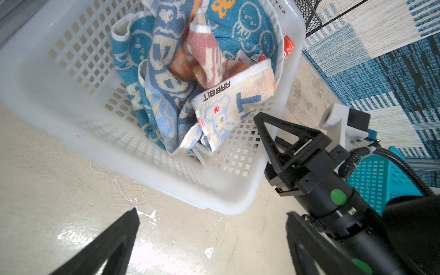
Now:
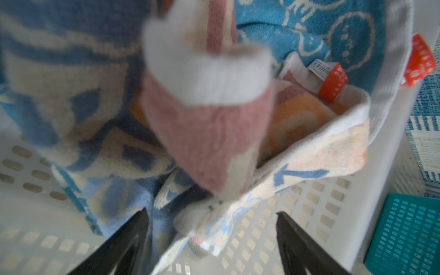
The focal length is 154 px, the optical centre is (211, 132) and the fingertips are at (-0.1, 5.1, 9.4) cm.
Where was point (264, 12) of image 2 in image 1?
[221, 32]
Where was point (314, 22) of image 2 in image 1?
[252, 38]
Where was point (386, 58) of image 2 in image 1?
[278, 46]
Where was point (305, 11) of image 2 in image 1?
[246, 34]
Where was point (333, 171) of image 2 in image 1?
[262, 95]
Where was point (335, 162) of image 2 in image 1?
[261, 89]
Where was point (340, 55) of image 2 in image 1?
[266, 51]
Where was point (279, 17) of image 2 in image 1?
[229, 34]
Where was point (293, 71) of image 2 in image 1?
[242, 59]
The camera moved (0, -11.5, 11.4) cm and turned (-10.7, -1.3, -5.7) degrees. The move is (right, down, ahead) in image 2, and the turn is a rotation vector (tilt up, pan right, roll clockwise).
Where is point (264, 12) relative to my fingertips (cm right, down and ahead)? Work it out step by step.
In image 1: (221, 32)
Lens distortion: small, but non-square pixels can throw off triangulation
Depth by eye ~ 10.9 cm
Right of the camera ~ 3.8 cm
Down from the camera ~ -8.0 cm
Offset = (right, down, depth) - fingertips = (3.8, -8.0, 10.9) - (-0.1, 5.1, 9.4) = (3.9, -13.1, 1.5) cm
Would the fingertips close on that exact spot? no
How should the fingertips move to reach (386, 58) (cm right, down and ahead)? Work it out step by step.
In image 1: (278, 46)
Lens distortion: small
Without the rotation = (278, 46) rotated by (10.7, 1.3, 5.7) degrees = (303, 11)
Disparity in x = 303 - 386 = -83 px
Pixels from centre = 303 - 211 = 92 px
Depth = (focal length * move right - pixels from centre * move ahead) / disparity = (154 * 0 - 92 * 11.4) / (-83) = (0 - 1048.8) / (-83) = -1048.8 / (-83) = 12.6 cm
Right of the camera ~ 14.4 cm
Down from the camera ~ -5.7 cm
Offset = (right, down, depth) - fingertips = (14.4, -5.7, 12.6) - (-0.1, 5.1, 9.4) = (14.5, -10.8, 3.2) cm
Would the fingertips close on that exact spot? no
